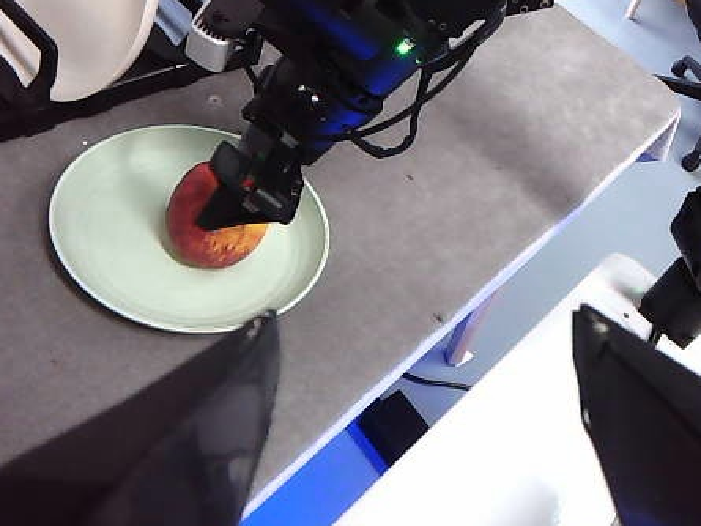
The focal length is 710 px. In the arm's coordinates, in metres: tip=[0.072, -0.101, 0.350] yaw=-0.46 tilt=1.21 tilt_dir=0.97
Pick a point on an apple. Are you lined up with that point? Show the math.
Apple: at (200, 248)
Going straight down, the gripper lands: below the image
Offset right in the image ≈ -0.055 m
Offset up in the image ≈ 0.272 m
Image right, in the arm's axes = (cos(yaw), sin(yaw)) = (cos(-0.46), sin(-0.46)) = (0.896, -0.444)
Image up, in the arm's axes = (-sin(yaw), cos(yaw)) = (0.444, 0.896)
Move = offset right × image right + offset up × image up = -0.055 × (0.896, -0.444) + 0.272 × (0.444, 0.896) = (0.071, 0.268) m
Target = tip + move = (0.072, -0.101) + (0.071, 0.268) = (0.143, 0.167) m
Distance to move = √(0.071² + 0.268²) = 0.277 m
Lined up (within 0.02 m)? 0.277 ≥ 0.02, so no
